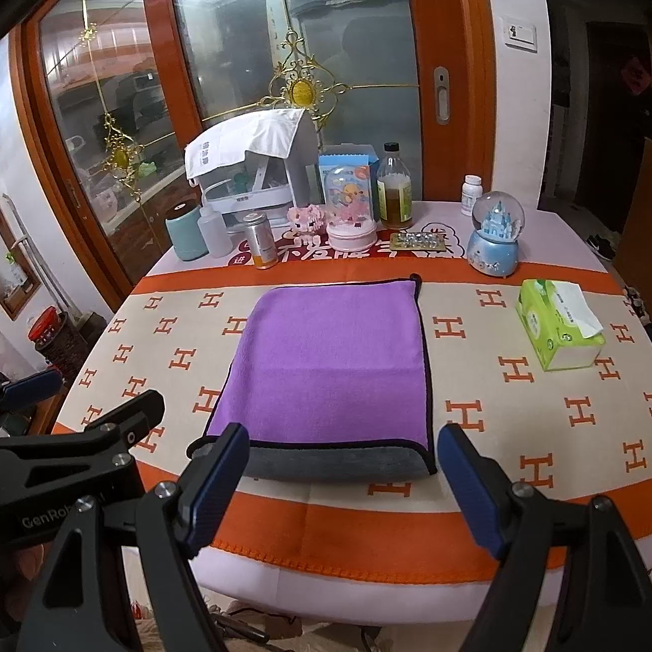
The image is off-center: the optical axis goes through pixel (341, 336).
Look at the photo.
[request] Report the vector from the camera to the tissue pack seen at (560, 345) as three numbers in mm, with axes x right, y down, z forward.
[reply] (285, 1, 328)
